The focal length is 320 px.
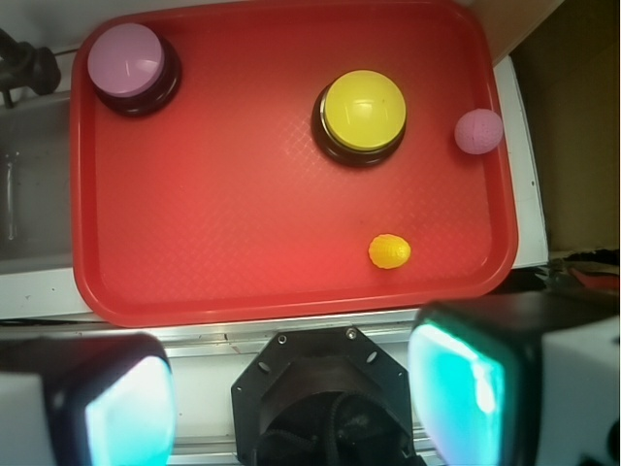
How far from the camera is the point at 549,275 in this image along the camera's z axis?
28.9 centimetres

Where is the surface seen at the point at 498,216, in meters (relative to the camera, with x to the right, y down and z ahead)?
(0.193, -0.020, 0.295)

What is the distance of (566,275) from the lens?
27.8cm

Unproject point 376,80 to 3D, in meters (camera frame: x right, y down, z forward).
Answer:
(0.072, -0.138, 0.276)

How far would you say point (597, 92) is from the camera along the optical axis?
237mm

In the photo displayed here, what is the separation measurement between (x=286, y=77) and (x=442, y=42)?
0.547 feet

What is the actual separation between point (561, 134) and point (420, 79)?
14.3 centimetres

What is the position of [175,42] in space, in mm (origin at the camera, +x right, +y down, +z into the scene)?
(-120, -195, 308)

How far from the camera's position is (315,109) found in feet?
0.962

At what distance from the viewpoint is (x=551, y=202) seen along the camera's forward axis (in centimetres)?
29.9

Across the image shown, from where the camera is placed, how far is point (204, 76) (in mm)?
306

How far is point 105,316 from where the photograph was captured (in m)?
0.278

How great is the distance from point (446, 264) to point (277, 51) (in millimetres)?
263

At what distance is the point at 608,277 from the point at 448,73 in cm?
24.5

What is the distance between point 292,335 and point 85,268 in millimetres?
195

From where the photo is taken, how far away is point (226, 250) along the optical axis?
0.295 meters

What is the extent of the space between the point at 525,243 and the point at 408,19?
0.254 m

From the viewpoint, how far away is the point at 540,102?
29.3 cm
